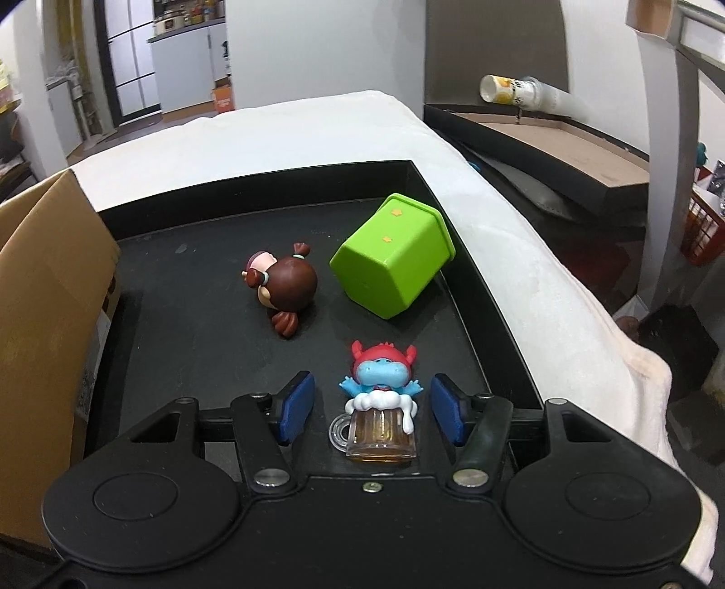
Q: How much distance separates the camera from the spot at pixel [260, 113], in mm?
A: 481mm, roughly.
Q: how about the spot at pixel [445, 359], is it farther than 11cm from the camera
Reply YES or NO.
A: YES.
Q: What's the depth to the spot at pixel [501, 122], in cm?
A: Looks like 56.0cm.
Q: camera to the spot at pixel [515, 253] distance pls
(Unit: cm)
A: Maybe 22.1cm.
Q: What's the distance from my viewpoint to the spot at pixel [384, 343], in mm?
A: The depth is 180mm.
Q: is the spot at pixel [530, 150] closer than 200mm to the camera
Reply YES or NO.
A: NO.
